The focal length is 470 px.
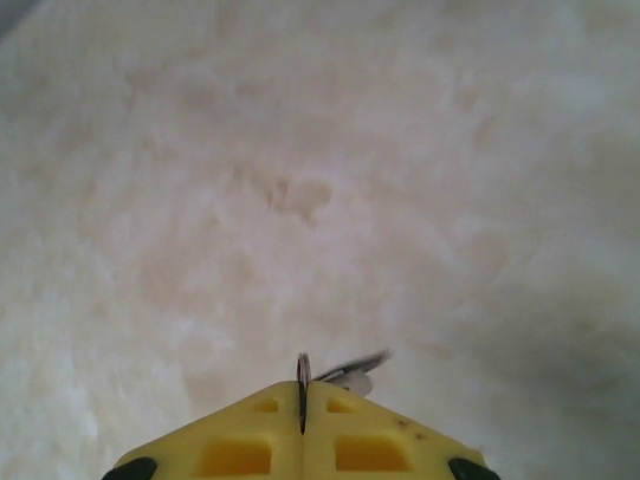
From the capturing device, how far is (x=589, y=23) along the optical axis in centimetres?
26.1

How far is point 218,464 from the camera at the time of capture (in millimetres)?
71

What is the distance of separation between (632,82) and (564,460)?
0.603 feet

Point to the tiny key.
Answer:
(304,374)

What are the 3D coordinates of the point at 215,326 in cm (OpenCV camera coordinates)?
(-5.5, 4.6, 24.5)

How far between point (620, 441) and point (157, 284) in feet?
0.759

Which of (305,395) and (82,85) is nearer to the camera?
(305,395)

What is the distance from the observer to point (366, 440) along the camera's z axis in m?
0.071

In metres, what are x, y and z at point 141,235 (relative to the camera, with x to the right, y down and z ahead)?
(-0.116, -0.003, 0.296)

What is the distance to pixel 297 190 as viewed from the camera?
0.889 feet

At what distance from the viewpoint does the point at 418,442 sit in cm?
6.8

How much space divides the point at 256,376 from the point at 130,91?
0.283m

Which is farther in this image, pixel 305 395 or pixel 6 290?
pixel 6 290

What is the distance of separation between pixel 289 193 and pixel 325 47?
0.407 ft

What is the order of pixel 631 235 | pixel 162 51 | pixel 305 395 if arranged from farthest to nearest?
pixel 162 51 > pixel 631 235 > pixel 305 395

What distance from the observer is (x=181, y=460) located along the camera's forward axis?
6.3 centimetres

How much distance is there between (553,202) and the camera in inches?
8.58

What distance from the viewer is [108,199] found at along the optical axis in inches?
12.84
